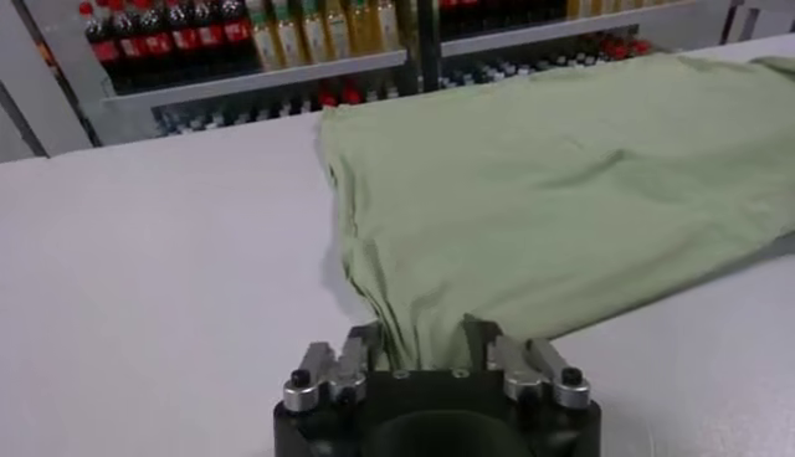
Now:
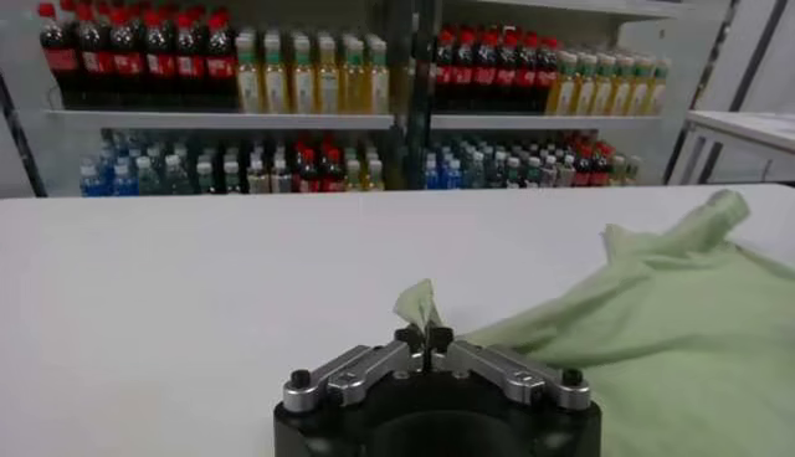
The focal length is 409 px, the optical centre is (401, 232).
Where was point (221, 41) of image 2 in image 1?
[233, 6]
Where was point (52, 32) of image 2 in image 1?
[94, 28]
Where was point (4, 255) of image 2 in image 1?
[69, 189]
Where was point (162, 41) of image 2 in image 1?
[182, 17]
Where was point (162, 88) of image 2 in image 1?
[191, 62]
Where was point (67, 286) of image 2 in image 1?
[111, 201]
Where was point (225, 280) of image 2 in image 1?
[226, 183]
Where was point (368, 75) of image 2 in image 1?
[374, 12]
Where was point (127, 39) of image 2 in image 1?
[153, 20]
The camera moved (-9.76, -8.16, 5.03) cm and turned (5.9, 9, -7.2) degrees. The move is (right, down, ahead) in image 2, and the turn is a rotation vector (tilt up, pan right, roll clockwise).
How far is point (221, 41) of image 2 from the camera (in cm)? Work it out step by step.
Match in image 1: (233, 6)
Lens distortion: small
Corrected for the turn = (233, 6) rotated by (-5.9, -9, 7.2) degrees = (193, 21)
Shift in x = 193 − 221 = -28 px
Pixels from centre = 193 − 401 = -208 px
Depth = (focal length × move right − pixels from centre × move ahead) ÷ shift = (409 × (-9.76) − (-208) × 5.03) ÷ (-28) = (-3991.84 − (-1046.24)) ÷ (-28) = -2945.6 ÷ (-28) = 105.2 cm
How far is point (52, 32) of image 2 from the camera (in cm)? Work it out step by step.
Match in image 1: (94, 28)
Lens distortion: small
Corrected for the turn = (94, 28) rotated by (-5.9, -9, 7.2) degrees = (30, 11)
Shift in x = 30 − 52 = -22 px
Pixels from centre = 30 − 401 = -371 px
Depth = (focal length × move right − pixels from centre × move ahead) ÷ shift = (409 × (-9.76) − (-371) × 5.03) ÷ (-22) = (-3991.84 − (-1866.13)) ÷ (-22) = -2125.71 ÷ (-22) = 96.6 cm
